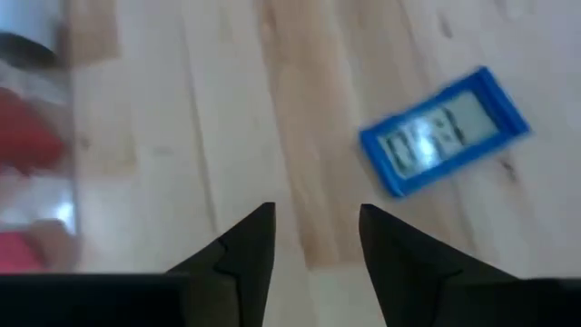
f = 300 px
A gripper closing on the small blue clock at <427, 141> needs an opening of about 3.1 centimeters.
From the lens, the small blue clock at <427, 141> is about 12.8 centimeters away.
